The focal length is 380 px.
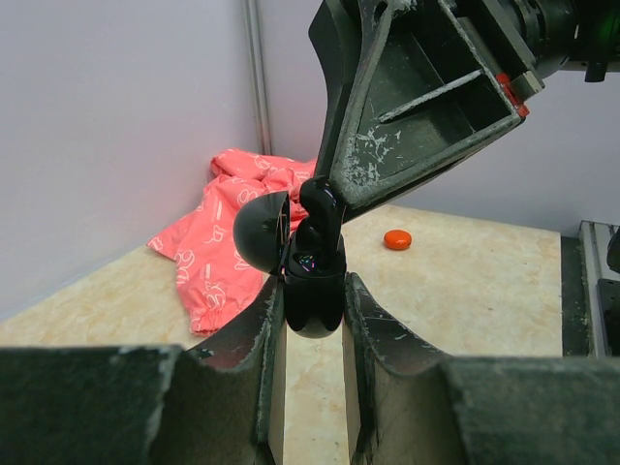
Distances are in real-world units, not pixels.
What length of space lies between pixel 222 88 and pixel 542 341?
765mm

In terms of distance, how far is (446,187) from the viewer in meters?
0.813

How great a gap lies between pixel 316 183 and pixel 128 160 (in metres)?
0.666

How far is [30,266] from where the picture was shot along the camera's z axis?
0.576 meters

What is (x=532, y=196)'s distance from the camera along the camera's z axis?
73.6cm

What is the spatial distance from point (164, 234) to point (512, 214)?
2.268ft

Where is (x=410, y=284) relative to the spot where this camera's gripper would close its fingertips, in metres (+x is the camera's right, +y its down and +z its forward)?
(0.144, 0.058, 0.425)

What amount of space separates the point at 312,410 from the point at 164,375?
76 millimetres

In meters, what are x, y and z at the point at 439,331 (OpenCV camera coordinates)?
(0.159, 0.126, 0.482)

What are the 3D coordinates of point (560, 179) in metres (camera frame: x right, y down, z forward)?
(0.458, -0.100, 0.699)

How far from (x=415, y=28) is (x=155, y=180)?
0.686m

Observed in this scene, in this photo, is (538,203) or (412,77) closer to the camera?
(412,77)

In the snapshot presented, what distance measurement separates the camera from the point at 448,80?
5.90 inches

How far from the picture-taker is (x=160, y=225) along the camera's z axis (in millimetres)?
771

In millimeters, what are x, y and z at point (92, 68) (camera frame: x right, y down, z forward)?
(-353, -261, 593)

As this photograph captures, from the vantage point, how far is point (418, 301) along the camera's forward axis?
1.763ft

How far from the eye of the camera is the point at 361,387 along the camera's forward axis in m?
0.040

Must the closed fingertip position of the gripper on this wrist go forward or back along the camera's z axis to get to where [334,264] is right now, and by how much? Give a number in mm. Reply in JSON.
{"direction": "back", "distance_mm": 26}

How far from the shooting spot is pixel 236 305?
511mm

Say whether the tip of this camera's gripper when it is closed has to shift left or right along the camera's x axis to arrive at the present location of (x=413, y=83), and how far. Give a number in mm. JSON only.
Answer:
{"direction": "right", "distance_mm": 37}

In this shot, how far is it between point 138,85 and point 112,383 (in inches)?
29.58

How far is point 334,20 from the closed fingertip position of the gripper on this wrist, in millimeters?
119

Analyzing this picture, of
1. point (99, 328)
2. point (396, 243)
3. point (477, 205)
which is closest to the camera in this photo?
point (99, 328)

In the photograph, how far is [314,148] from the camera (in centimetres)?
93.3

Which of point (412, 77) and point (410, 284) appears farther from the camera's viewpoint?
point (410, 284)

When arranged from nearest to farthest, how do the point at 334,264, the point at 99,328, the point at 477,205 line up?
the point at 334,264, the point at 99,328, the point at 477,205

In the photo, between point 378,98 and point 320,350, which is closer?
point 320,350
